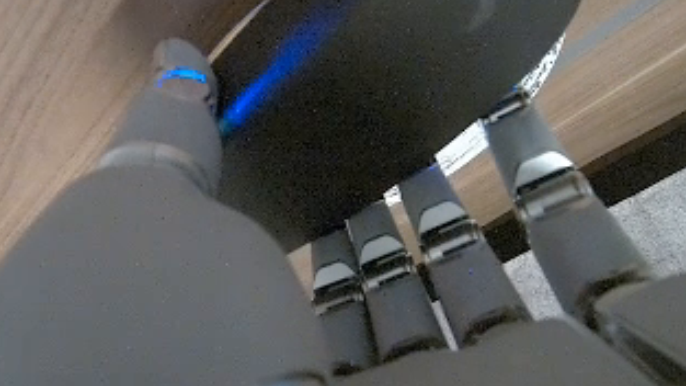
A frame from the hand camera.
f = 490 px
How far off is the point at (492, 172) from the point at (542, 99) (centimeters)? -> about 9.9 cm
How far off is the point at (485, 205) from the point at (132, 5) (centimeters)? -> about 44.5 cm
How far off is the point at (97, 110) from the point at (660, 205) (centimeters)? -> about 50.4 cm
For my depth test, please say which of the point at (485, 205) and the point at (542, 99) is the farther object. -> the point at (485, 205)
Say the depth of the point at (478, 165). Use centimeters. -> about 48.1 cm
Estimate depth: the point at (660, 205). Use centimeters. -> about 50.4 cm
